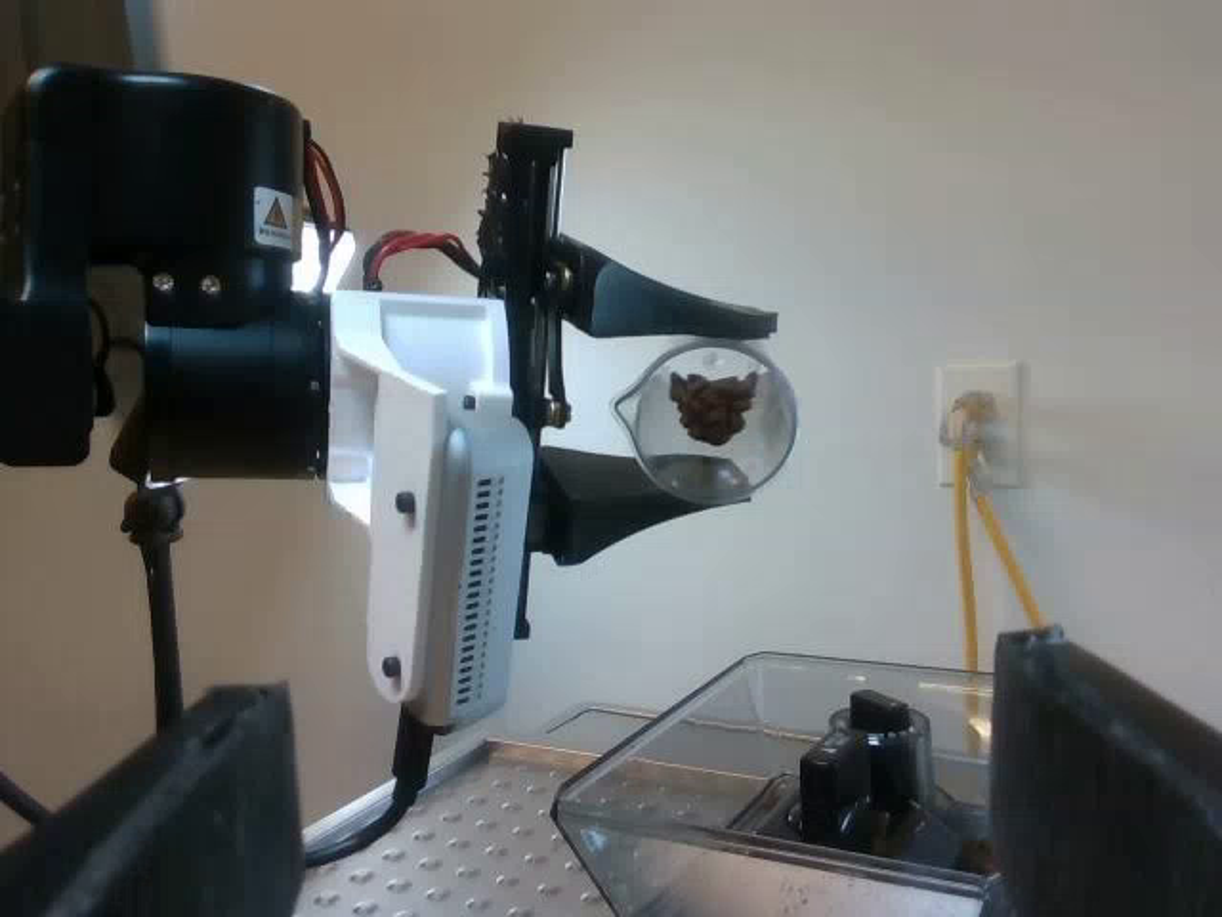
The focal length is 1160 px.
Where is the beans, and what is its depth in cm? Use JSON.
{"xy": [711, 407], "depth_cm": 39.2}
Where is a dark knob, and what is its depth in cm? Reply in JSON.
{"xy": [860, 755], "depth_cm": 37.1}
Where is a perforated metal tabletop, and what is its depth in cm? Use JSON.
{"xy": [459, 841], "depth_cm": 45.9}
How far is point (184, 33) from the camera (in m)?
1.580
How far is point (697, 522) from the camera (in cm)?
126.2
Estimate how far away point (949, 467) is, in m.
1.130
